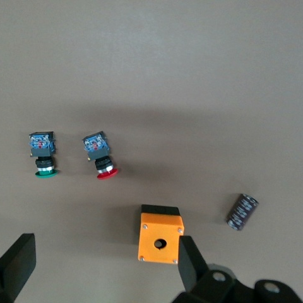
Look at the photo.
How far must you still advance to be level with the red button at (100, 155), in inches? Approx. 9.9 inches.
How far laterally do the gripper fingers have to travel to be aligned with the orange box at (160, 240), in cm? Right by 7.5 centimeters.
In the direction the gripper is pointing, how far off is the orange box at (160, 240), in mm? Approx. 251 millimeters.
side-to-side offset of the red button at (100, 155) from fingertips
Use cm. Left by 2.8 centimeters.
